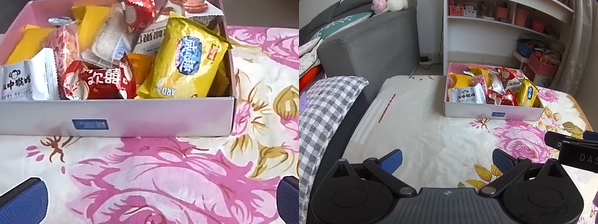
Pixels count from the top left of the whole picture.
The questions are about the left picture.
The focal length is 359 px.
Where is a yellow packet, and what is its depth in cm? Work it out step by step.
Pixel: (191, 57)
Edges: (170, 98), (201, 25)
Size in pixels = √((201 − 170)² + (98 − 25)²) = 79 px
Actual size ≈ 6.9 cm
Depth = focal length × actual size ÷ size in pixels = 359 × 6.9 ÷ 79 = 31.4 cm
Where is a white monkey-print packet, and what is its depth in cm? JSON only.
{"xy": [26, 81], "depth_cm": 31.4}
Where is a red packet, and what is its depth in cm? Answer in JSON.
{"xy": [98, 81], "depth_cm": 29.3}
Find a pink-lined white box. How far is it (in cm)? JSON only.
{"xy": [100, 120], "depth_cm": 30.3}
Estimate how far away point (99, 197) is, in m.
0.276
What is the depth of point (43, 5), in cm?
44.1
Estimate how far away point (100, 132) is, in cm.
31.4
